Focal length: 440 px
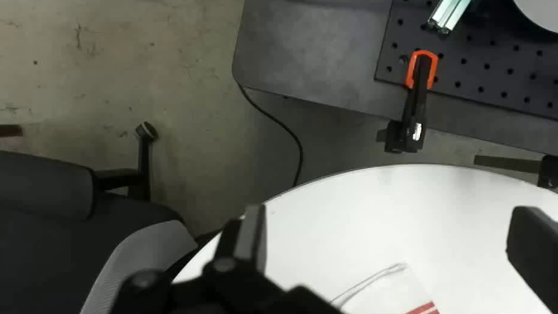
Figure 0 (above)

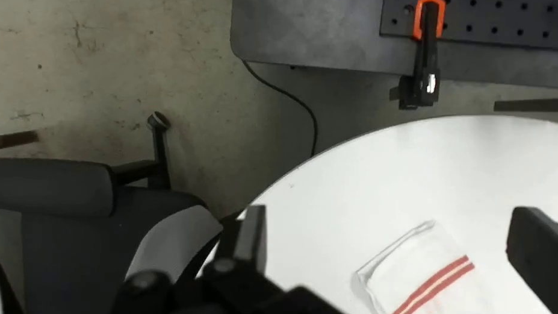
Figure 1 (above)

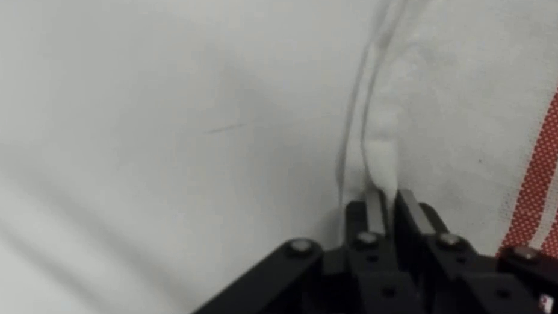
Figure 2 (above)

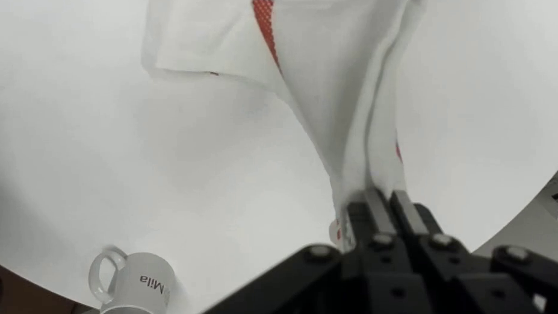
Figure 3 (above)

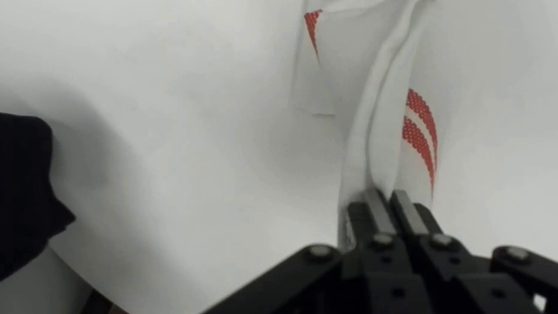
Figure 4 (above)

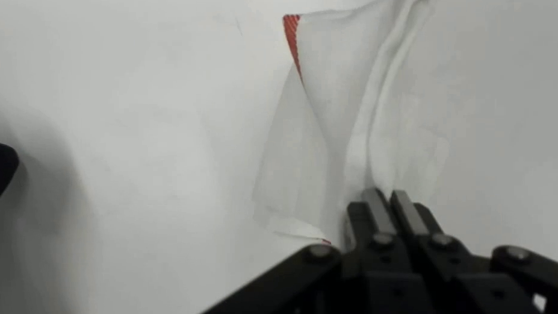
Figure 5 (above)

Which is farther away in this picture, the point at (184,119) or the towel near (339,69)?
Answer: The point at (184,119).
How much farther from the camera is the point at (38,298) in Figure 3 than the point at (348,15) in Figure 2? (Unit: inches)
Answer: 52.3 in.
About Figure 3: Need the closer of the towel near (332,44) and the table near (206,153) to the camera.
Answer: The towel.
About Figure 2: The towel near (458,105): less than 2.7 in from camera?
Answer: No.
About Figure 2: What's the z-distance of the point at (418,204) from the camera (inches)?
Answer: 6.1 in.
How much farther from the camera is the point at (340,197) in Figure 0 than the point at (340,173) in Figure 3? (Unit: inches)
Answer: 18.1 in.
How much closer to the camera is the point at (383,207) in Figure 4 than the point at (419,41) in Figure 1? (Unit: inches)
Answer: 14.7 in.
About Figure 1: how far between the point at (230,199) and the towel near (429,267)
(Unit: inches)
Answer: 35.5 in.
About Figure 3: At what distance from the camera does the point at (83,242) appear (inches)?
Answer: 24.3 in.
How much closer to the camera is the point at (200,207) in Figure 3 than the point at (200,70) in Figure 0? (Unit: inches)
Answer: 32.0 in.
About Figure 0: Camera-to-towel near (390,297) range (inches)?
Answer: 24.6 in.
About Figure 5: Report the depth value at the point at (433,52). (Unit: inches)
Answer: 15.2 in.
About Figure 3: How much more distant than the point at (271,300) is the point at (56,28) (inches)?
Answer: 14.8 in.
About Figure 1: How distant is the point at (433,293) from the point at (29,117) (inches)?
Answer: 54.4 in.
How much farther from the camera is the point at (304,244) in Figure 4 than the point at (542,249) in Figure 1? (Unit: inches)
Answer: 16.5 in.
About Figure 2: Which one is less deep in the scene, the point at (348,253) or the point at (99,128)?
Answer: The point at (348,253).
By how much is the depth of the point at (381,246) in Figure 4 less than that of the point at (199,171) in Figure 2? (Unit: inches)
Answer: 1.9 in.
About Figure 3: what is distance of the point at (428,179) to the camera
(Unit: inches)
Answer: 23.3 in.
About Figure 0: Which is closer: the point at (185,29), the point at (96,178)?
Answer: The point at (96,178).
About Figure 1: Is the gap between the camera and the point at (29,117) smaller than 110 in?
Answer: Yes.
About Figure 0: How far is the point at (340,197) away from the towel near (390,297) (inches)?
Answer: 6.4 in.
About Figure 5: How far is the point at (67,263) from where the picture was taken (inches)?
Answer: 20.0 in.
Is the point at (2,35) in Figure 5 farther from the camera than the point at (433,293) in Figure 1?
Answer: No.
